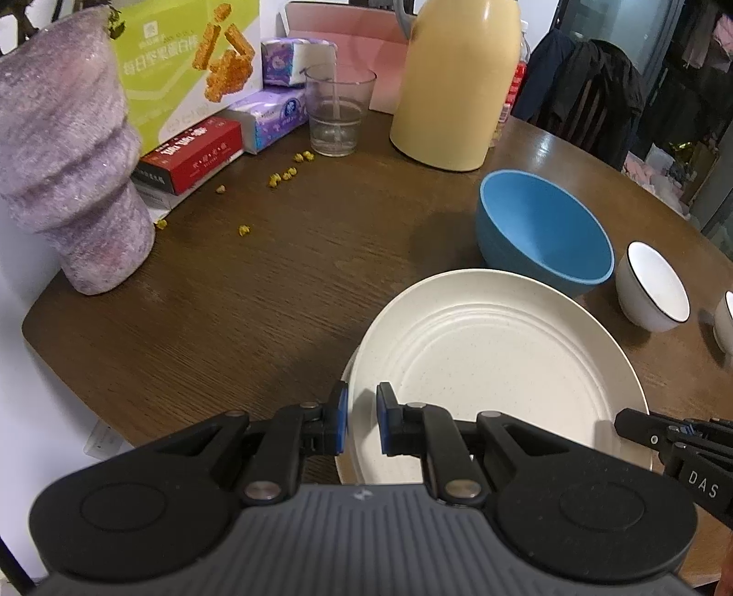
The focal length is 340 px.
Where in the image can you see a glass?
[337, 115]

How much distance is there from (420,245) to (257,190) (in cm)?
18.6

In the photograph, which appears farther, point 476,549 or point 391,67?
point 391,67

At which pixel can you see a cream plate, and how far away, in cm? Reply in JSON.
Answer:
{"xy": [495, 358], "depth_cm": 19.9}

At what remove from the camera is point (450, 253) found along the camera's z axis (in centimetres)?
33.0

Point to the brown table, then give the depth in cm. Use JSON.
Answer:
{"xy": [257, 294], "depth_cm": 27.4}

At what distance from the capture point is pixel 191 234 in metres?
0.302

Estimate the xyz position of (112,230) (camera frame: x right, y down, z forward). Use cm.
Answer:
(-21.1, -6.3, 22.3)

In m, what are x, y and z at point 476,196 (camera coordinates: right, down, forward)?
(0.137, -0.136, 0.394)

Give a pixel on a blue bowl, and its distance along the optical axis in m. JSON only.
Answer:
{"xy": [545, 229], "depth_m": 0.333}

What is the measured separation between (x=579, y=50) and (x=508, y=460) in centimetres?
138.3

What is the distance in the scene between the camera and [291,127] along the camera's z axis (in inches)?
16.36

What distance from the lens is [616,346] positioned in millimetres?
185

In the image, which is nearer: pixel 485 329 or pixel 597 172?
pixel 485 329

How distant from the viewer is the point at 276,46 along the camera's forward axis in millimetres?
323

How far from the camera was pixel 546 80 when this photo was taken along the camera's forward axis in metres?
0.903

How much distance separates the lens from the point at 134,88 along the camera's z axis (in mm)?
217

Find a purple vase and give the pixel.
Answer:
[69, 151]

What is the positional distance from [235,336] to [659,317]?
408 mm

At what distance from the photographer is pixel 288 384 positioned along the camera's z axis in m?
0.235

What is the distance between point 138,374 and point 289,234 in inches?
7.37

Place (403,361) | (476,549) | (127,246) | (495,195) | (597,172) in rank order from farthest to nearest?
(597,172) → (495,195) → (127,246) → (403,361) → (476,549)
